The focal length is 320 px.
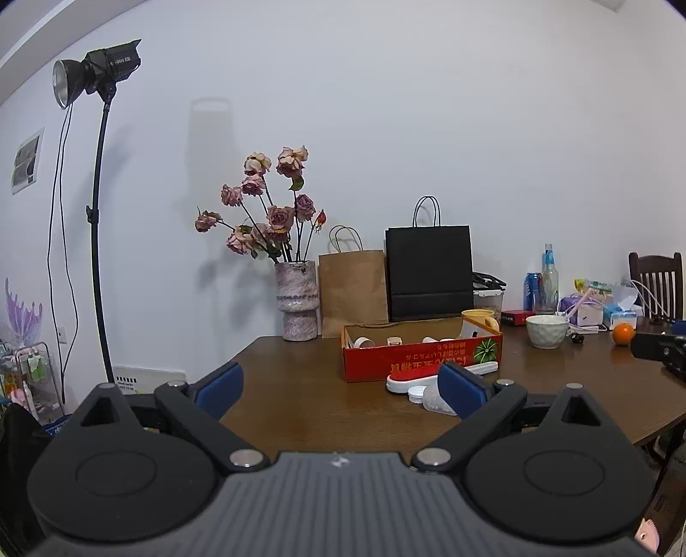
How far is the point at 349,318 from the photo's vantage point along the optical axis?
0.99 meters

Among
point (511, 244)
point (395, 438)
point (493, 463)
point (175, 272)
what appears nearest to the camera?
point (493, 463)

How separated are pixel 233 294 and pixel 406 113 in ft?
2.93

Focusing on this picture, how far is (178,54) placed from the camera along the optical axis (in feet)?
3.38

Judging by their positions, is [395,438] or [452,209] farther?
[452,209]

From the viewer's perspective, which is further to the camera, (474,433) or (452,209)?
(452,209)

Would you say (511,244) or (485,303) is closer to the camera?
(485,303)

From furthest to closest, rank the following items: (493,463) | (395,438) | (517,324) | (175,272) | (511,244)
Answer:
(175,272) > (511,244) > (517,324) > (395,438) > (493,463)

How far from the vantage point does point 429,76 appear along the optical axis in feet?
3.22

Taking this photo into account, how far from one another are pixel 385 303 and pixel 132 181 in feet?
3.73

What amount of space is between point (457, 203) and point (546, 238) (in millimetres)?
382

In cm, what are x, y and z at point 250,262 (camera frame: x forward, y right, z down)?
(108.1, -31.7, -8.1)

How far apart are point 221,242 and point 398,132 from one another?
28.94 inches

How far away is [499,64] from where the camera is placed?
95.4 cm

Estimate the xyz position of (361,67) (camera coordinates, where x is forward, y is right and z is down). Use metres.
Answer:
(0.997, 0.075, -0.821)

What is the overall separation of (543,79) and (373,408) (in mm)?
1420

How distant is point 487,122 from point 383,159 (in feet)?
1.43

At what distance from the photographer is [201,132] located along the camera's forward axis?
1054 mm

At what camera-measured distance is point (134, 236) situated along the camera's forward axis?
1103 mm

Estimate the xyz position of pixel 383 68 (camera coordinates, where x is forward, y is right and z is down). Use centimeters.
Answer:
(99.2, 15.6, -81.3)

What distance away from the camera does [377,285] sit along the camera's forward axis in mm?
983

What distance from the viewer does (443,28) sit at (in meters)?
0.95

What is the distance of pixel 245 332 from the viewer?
110.2 cm
